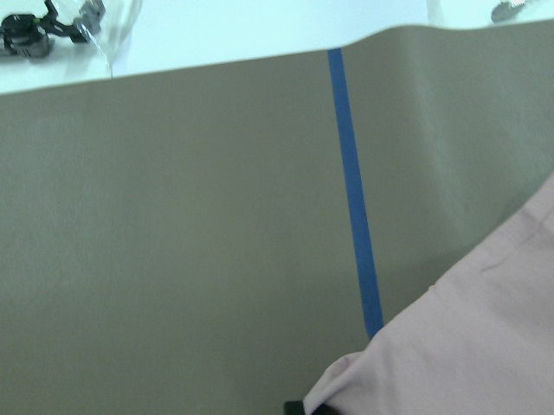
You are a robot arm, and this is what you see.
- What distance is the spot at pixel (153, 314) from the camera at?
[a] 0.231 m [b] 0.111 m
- a
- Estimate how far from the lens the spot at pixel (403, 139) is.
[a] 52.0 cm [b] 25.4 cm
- b
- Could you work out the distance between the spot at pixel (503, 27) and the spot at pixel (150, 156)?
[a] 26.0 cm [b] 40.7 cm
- a
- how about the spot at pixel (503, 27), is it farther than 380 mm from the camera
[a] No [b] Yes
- a
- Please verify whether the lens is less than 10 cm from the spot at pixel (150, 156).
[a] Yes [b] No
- b
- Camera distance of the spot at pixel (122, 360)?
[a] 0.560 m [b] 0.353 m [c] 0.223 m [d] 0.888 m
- c
